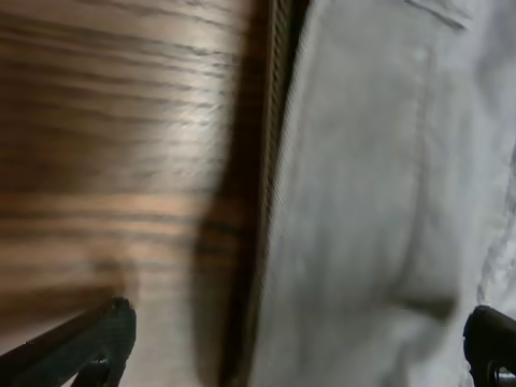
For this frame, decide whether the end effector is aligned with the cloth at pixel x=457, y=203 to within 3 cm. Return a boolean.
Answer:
False
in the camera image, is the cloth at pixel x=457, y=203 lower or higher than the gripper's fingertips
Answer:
Higher
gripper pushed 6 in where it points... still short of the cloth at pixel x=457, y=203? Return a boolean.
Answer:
False
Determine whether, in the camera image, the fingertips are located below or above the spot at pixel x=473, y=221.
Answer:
Below
